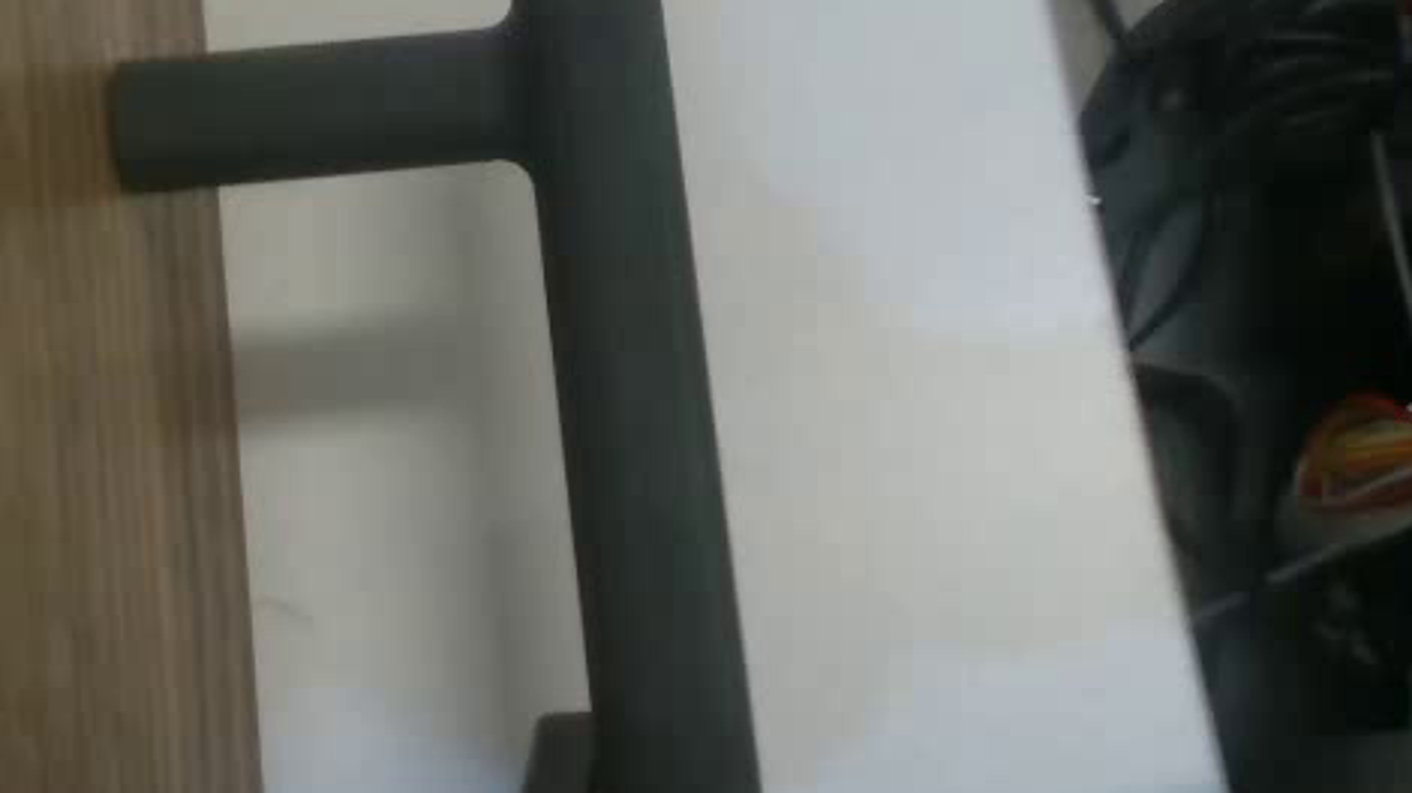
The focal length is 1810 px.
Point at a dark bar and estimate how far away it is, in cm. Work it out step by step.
Position in the image: (268, 115)
Endpoints: (111, 128), (512, 93)
Span in the image = √((512 - 111)² + (128 - 93)²) = 403 px
True span ≈ 3.6 cm
Depth = focal length · true span / span in the image = 1810 · 3.6 / 403 = 16.2 cm
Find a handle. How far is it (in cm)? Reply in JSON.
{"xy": [635, 388], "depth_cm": 16.0}
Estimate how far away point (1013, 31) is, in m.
0.265
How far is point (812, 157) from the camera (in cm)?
25.9
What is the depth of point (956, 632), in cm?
24.4
